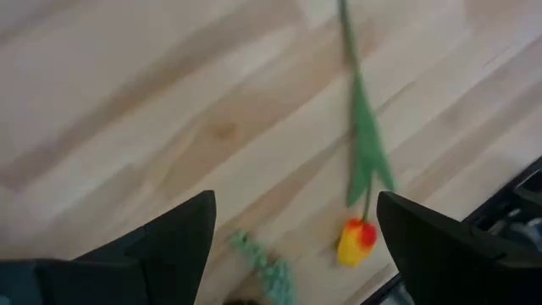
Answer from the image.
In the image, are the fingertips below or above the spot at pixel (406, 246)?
above

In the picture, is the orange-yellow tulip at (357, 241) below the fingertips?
yes

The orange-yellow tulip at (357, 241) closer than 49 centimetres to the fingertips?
yes

